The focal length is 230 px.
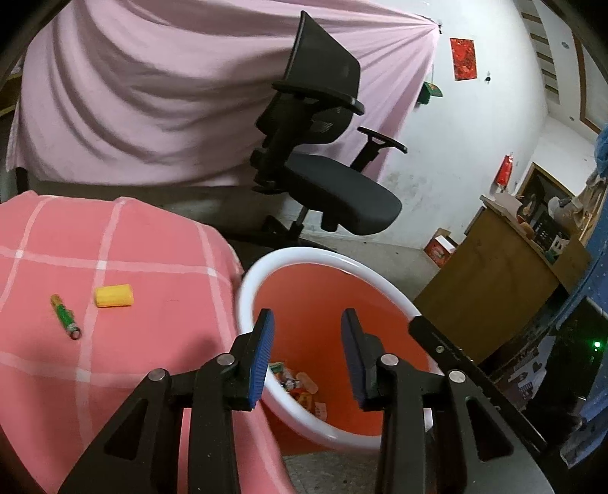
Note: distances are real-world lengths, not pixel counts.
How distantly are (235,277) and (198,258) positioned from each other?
1.76 inches

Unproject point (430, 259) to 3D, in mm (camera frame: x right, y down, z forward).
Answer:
(1273, 32, 2133)

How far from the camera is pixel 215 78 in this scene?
0.59 metres

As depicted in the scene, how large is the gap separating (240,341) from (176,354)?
0.07 metres

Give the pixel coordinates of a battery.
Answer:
(65,316)

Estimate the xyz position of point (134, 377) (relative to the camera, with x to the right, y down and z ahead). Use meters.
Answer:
(-0.102, 0.072, 0.098)

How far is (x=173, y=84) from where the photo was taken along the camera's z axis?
53.7 centimetres

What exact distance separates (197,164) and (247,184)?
23.8 centimetres

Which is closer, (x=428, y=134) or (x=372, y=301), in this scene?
(x=372, y=301)

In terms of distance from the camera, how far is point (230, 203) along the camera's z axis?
105.5 centimetres

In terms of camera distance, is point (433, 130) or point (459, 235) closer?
point (433, 130)

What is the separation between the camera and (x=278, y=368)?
0.45 meters

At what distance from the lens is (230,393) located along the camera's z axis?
2.61 inches

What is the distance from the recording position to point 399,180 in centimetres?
139.5

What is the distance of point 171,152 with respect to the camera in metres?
0.71

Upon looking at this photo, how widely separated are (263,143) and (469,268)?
0.86 metres

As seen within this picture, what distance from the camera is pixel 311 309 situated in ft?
1.22

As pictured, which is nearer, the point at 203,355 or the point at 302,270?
the point at 203,355
